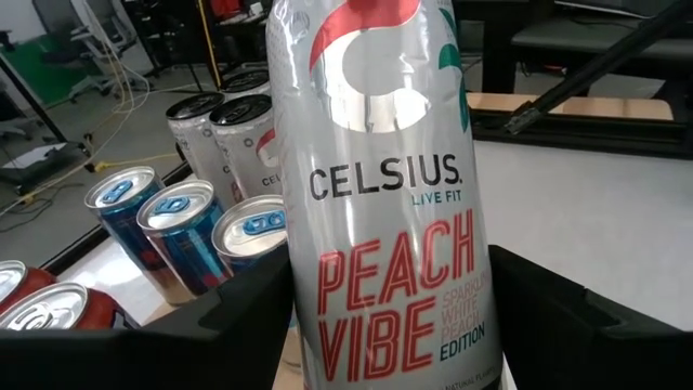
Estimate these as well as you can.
<question>what is distance of the spot at pixel 436,160 to the camera
Measure in metres. Use a full sentence.</question>
<answer>Looking through the camera, the spot at pixel 436,160 is about 0.084 metres away.</answer>
<question>Guess how far the spot at pixel 87,47 is from the lens. Measure in metres. Use a full sentence.</question>
<answer>The spot at pixel 87,47 appears at a camera distance of 4.111 metres.</answer>
<question>Find the depth of the spot at pixel 162,144. Measure in metres. Use a full sentence.</question>
<answer>The z-distance from the camera to the spot at pixel 162,144 is 3.053 metres.</answer>
